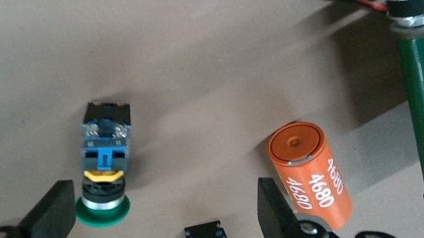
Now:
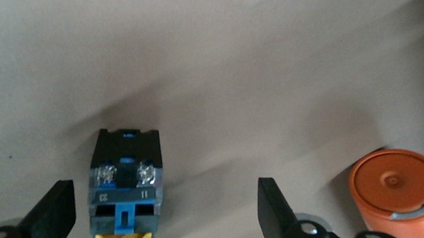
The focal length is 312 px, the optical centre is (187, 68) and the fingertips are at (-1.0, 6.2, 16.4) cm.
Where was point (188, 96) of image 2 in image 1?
[151, 80]
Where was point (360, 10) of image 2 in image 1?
[272, 22]
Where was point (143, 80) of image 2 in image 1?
[119, 68]
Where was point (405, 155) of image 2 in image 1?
[306, 125]
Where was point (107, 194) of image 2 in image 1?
[93, 142]
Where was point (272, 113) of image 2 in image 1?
[212, 95]
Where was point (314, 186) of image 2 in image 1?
[244, 150]
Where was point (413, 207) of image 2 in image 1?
[302, 156]
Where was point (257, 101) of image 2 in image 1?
[201, 85]
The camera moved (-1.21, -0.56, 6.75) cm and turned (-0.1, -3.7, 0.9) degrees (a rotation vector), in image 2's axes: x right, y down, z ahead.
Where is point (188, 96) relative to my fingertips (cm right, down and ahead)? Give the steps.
In image 1: (151, 80)
Lens distortion: small
With the camera's turn undone = (151, 80) rotated by (0.1, 3.7, -0.9) degrees = (171, 80)
Disparity in x = 171 − 188 = -17 px
Pixels from centre = 171 − 187 = -16 px
Depth = (focal length × move right − pixels from centre × move ahead) / disparity = (312 × (-1.21) − (-16) × 6.75) / (-17) = (-377.52 − (-108)) / (-17) = -269.52 / (-17) = 15.9 cm
Right of the camera = (x − centre x) × depth / focal length = (188 − 187) × 15.9 / 312 = 0.1 cm
Down from the camera = (y − centre y) × depth / focal length = (96 − 68) × 15.9 / 312 = 1.4 cm
From the fingertips = (right, down, depth) − fingertips = (0.1, 1.4, 15.9) − (-1.0, 6.2, 16.4) = (1.1, -4.8, -0.5) cm
Between the fingers? no
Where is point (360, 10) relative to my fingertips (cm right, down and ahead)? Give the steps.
In image 1: (272, 22)
Lens distortion: small
With the camera's turn undone = (272, 22) rotated by (0.1, 3.7, -0.9) degrees = (293, 19)
Disparity in x = 293 − 360 = -67 px
Pixels from centre = 293 − 187 = 106 px
Depth = (focal length × move right − pixels from centre × move ahead) / disparity = (312 × (-1.21) − 106 × 6.75) / (-67) = (-377.52 − 715.5) / (-67) = -1093.02 / (-67) = 16.3 cm
Right of the camera = (x − centre x) × depth / focal length = (360 − 187) × 16.3 / 312 = 9.0 cm
Down from the camera = (y − centre y) × depth / focal length = (10 − 68) × 16.3 / 312 = -3.0 cm
From the fingertips = (right, down, depth) − fingertips = (9.0, -3.0, 16.3) − (-1.0, 6.2, 16.4) = (10.0, -9.2, -0.1) cm
Between the fingers? no
